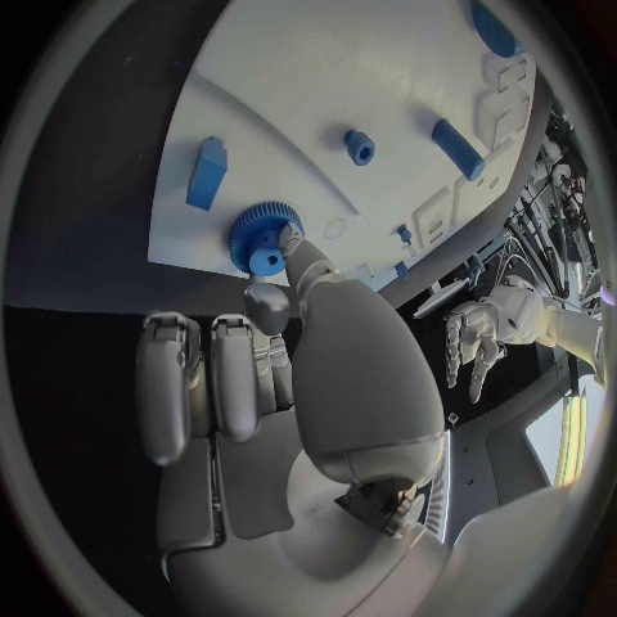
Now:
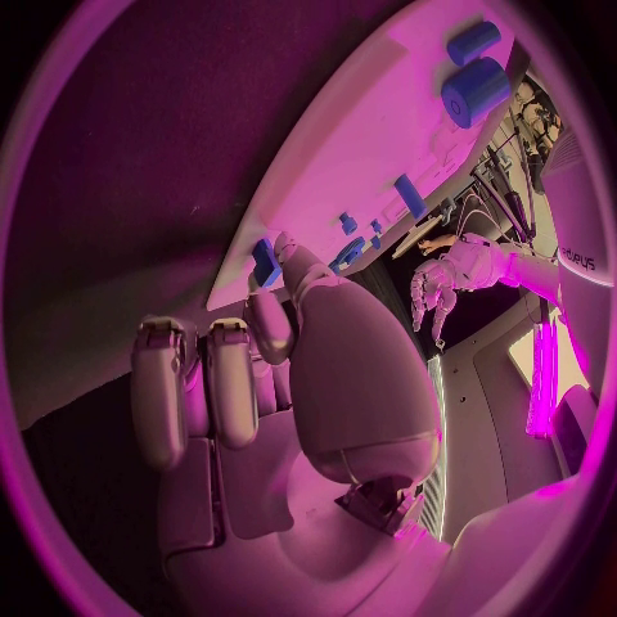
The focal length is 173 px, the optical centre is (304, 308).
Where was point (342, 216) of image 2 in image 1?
[348, 136]
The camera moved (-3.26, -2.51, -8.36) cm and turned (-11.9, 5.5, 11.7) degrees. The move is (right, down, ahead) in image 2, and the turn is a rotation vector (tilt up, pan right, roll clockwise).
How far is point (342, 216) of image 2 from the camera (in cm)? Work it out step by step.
Match in image 1: (348, 136)
Lens distortion: too large to triangulate
Depth by eye ~ 13.8 cm
